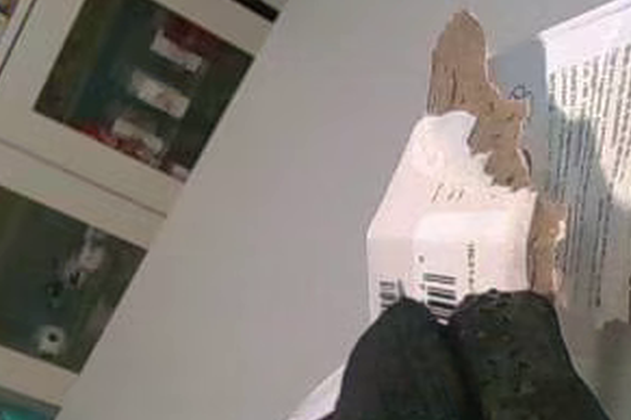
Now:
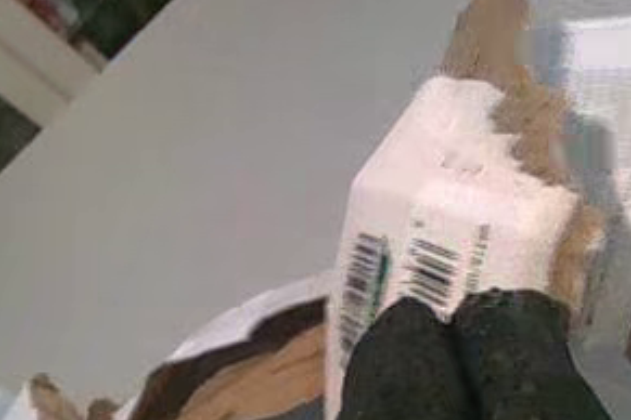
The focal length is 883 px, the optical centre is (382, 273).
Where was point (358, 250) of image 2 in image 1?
[382, 297]
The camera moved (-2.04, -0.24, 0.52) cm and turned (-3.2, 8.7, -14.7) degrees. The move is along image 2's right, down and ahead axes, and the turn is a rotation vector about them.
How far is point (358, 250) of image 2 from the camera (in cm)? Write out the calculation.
In image 1: (382, 297)
Lens distortion: small
Corrected for the turn = (382, 297) rotated by (3.2, -8.7, 14.7) degrees = (248, 230)
Parallax in x = 248 - 358 = -110 px
Pixels from centre = 248 - 382 = -134 px
Depth = (focal length · move right - pixels from centre · move ahead) / parallax = (883 · (-2.04) - (-134) · 0.52) / (-110) = (-1801.32 - (-69.68)) / (-110) = -1731.64 / (-110) = 15.7 cm
